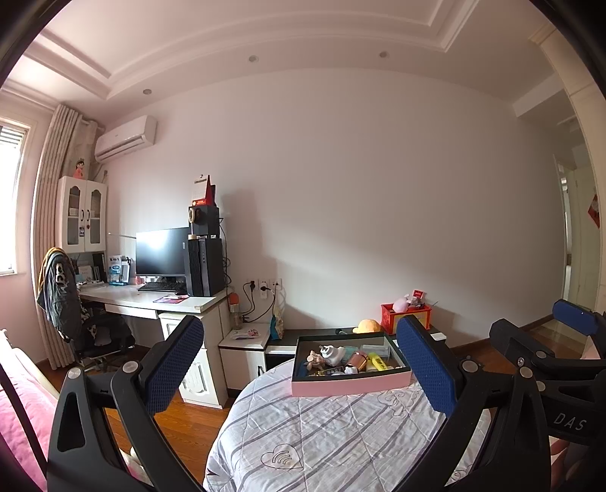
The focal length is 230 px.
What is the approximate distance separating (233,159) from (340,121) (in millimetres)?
898

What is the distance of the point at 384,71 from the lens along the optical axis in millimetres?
1586

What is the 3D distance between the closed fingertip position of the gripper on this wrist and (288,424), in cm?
38.3

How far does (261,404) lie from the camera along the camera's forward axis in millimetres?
424

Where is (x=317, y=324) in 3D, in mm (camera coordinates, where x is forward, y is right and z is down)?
(1657, 147, 555)

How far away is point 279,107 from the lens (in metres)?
1.66

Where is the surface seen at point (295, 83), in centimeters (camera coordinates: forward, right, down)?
(164.7, -2.1, -143.7)

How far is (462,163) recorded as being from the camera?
1567 mm

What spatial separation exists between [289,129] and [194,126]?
2.818ft

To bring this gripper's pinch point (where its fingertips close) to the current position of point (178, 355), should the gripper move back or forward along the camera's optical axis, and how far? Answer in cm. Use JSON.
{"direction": "back", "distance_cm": 4.9}

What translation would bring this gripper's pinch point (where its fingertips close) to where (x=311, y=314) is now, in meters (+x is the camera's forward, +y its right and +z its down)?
(1.529, 0.101, 0.437)

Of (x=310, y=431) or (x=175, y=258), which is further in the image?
(x=175, y=258)

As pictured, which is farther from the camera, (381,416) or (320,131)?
(320,131)

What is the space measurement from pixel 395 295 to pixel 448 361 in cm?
171.2

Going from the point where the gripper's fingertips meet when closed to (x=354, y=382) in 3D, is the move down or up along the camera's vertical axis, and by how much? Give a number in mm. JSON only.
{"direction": "down", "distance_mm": 263}

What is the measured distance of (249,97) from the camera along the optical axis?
65.97 inches

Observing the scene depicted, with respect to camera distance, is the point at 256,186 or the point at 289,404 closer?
the point at 289,404

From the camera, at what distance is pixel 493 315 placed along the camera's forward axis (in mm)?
1550

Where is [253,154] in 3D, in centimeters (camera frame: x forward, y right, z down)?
(167.7, -34.7, -73.7)

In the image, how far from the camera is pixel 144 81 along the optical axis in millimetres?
1352

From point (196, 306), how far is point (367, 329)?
1.02 m

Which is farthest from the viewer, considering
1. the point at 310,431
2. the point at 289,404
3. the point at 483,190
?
the point at 483,190

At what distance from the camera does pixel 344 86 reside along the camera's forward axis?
1.62 m

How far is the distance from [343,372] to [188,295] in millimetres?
1190

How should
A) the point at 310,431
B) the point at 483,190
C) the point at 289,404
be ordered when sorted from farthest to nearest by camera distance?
the point at 483,190 → the point at 289,404 → the point at 310,431

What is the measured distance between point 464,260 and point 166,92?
314.1 cm

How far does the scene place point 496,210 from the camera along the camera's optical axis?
1.54 metres
